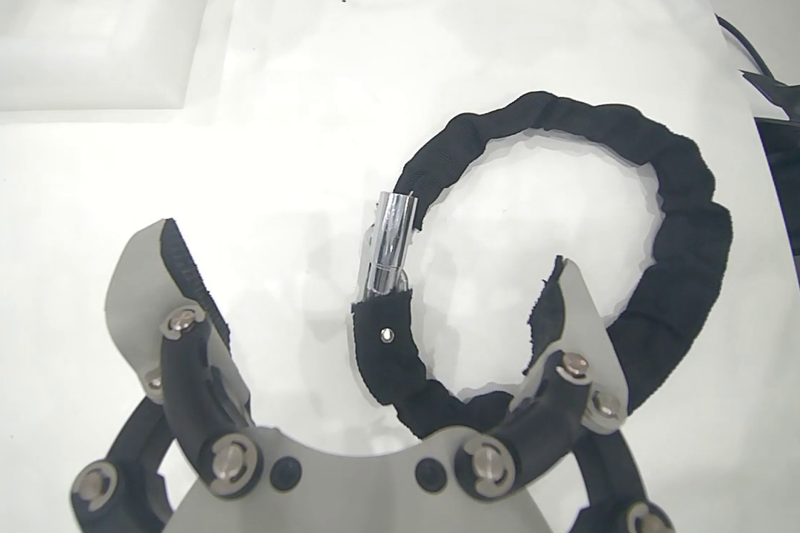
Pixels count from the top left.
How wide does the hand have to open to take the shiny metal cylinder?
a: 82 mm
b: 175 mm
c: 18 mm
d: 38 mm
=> c
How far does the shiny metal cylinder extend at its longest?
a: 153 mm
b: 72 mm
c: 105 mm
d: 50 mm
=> d
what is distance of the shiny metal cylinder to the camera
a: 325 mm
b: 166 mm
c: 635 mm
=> b
